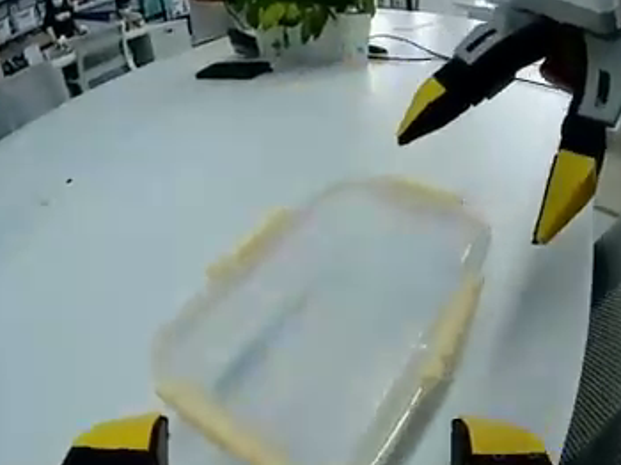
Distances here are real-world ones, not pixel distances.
the spot at (556, 254) to the spot at (467, 451) dist: 25.4 cm.
the spot at (119, 300) to the spot at (243, 130) dist: 30.1 cm.
the spot at (270, 433) to the spot at (38, 9) dist: 627.8 cm.
